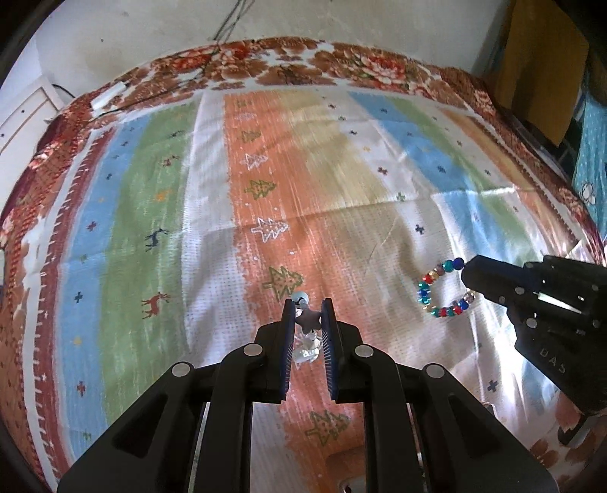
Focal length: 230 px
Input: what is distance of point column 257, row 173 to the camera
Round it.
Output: 12 in
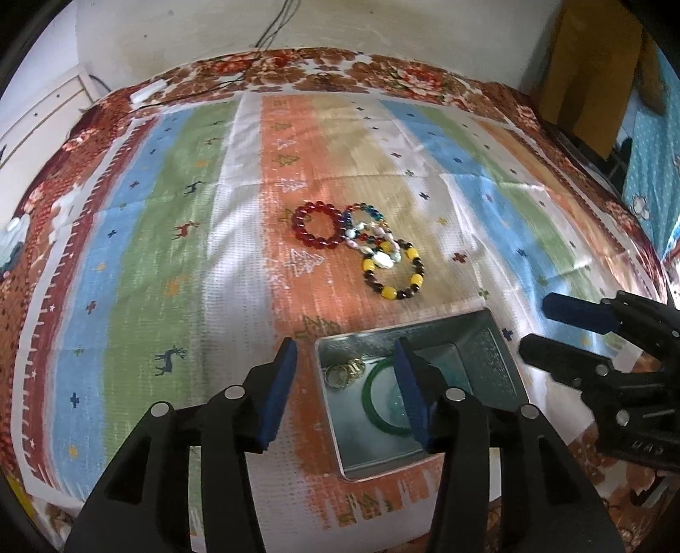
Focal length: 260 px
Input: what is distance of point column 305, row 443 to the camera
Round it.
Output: 7 in
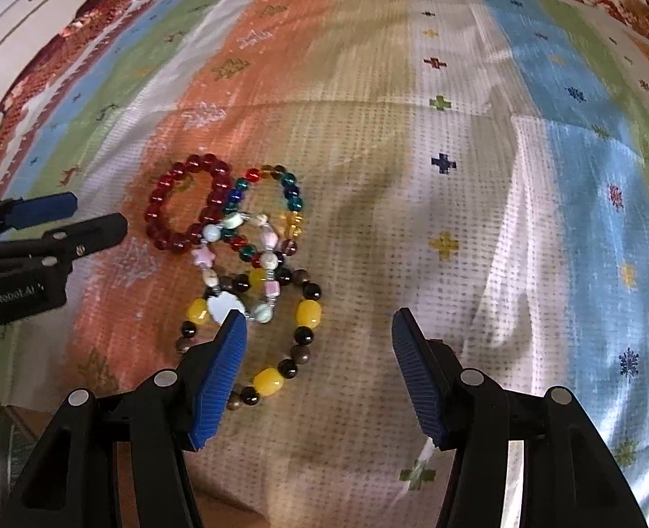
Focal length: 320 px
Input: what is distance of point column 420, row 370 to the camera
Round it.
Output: 3 in
